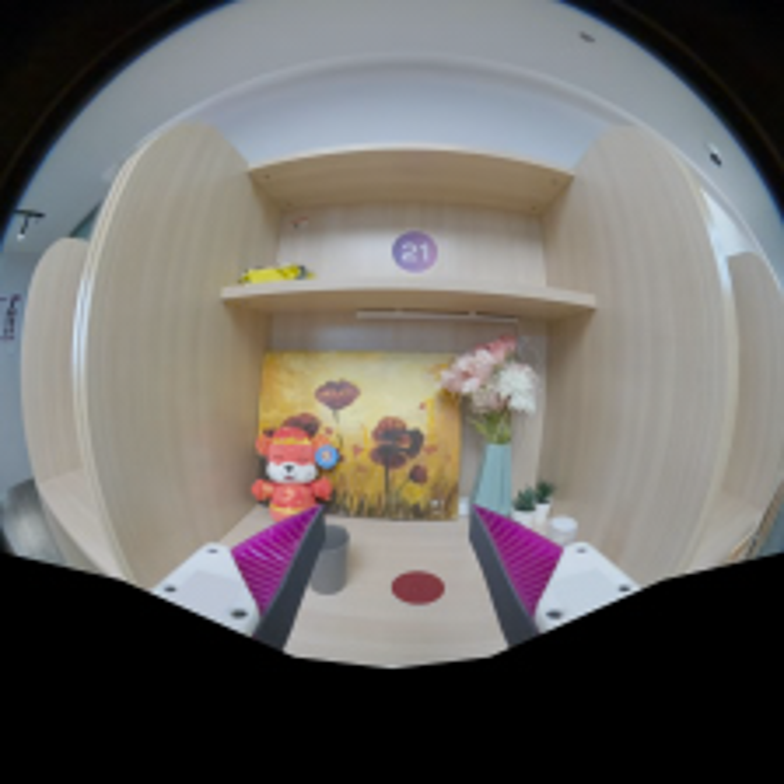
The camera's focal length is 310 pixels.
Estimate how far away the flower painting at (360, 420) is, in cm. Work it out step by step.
Actual span: about 38.8 cm
Edges: (360, 355), (360, 516)
Span in the image = 516 - 355 = 161 px
Depth = focal length * actual span / span in the image = 310 * 38.8 / 161 = 74.7 cm
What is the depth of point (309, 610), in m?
0.363
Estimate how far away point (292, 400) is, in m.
0.732
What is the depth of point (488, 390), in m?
0.600
